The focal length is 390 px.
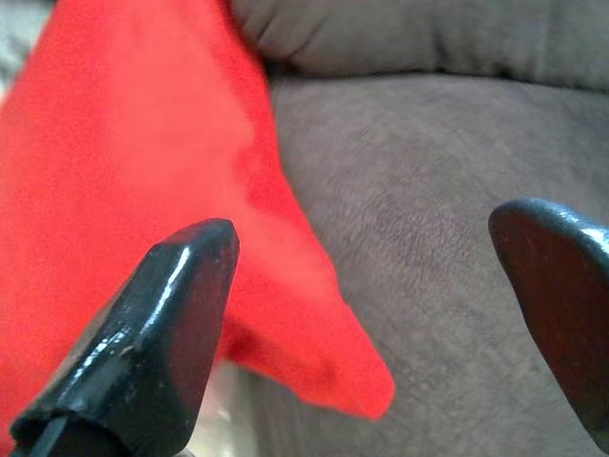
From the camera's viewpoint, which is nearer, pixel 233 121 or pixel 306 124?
pixel 233 121

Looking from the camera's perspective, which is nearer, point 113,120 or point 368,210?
point 113,120

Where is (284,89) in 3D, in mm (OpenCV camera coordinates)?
(-14, -102, 285)

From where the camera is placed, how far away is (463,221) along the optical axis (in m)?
0.23

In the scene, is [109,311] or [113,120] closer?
[109,311]

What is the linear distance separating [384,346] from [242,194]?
110 millimetres

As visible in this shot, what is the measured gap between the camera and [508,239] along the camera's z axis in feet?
0.32

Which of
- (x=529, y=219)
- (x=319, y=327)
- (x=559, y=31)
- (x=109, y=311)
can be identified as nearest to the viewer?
(x=109, y=311)

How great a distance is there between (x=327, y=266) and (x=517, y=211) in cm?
9.1

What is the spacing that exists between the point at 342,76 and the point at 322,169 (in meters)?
0.09

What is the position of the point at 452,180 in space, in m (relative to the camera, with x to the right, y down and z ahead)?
(0.097, -0.030, 0.248)

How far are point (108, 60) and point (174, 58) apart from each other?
35mm

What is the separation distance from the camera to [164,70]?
0.687 feet

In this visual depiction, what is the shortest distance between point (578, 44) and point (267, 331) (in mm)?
352

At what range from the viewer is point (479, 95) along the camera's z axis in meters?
0.29

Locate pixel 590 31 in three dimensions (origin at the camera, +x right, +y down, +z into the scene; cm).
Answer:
(23.6, -16.0, 31.3)

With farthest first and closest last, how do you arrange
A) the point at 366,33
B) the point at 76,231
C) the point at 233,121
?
1. the point at 366,33
2. the point at 233,121
3. the point at 76,231

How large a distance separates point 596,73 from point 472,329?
290 millimetres

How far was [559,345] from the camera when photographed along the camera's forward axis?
0.260 feet

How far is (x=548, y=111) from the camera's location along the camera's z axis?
298 mm

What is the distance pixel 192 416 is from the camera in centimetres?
7.3

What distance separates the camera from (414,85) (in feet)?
0.95

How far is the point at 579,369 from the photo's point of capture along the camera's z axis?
7.4 cm
